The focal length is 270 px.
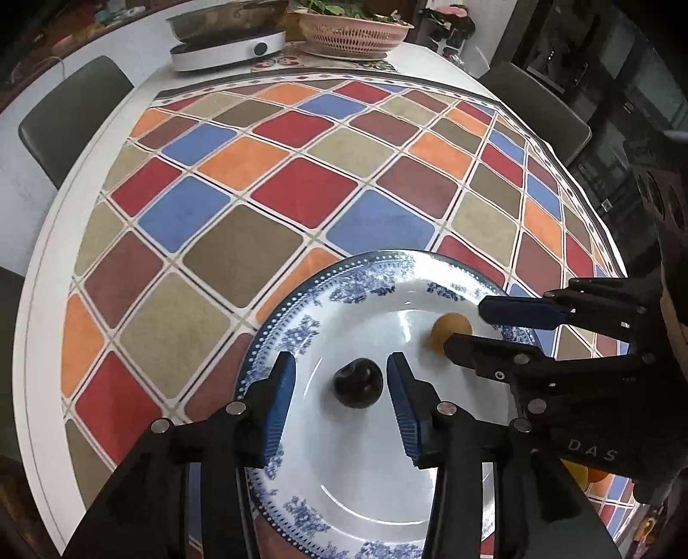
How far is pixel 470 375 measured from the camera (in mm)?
157

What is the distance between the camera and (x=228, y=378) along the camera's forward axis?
14.2 centimetres

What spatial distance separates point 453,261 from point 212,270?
171mm

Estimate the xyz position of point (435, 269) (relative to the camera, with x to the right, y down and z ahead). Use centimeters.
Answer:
(6.5, -1.6, 17.5)

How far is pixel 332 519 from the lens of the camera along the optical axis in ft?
0.355

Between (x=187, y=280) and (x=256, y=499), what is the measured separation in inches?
5.77

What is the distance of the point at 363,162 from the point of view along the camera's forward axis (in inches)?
9.09

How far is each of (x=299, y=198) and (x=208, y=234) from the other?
7.7 cm

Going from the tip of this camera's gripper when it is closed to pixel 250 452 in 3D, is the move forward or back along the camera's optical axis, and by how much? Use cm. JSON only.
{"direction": "back", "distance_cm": 6.6}

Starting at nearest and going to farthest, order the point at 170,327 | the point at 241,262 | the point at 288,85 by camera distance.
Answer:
1. the point at 170,327
2. the point at 241,262
3. the point at 288,85

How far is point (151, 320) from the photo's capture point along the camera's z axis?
147 mm

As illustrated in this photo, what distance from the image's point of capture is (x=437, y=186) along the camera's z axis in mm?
231

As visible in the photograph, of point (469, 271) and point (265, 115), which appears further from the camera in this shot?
point (265, 115)

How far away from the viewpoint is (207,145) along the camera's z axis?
0.729ft

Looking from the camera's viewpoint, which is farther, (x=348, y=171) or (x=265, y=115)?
(x=265, y=115)

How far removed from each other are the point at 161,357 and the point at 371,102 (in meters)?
0.372

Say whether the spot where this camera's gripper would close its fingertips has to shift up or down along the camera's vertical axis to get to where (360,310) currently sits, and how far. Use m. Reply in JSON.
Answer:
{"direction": "up", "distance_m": 0.024}

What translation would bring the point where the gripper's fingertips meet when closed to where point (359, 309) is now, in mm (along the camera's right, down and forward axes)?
(11, -24, 31)

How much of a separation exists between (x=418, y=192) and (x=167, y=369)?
0.245m

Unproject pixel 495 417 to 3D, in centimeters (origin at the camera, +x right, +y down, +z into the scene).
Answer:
(10.7, 8.7, 14.6)

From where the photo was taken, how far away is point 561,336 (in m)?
0.183

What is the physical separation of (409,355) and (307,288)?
2.95 inches

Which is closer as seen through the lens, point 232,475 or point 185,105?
point 232,475

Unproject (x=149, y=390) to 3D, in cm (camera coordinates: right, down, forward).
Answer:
(-12.3, 6.3, 12.9)

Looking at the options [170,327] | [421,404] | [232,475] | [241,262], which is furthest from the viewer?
[241,262]

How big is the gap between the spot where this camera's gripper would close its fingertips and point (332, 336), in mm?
26

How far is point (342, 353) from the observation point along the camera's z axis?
0.152 meters
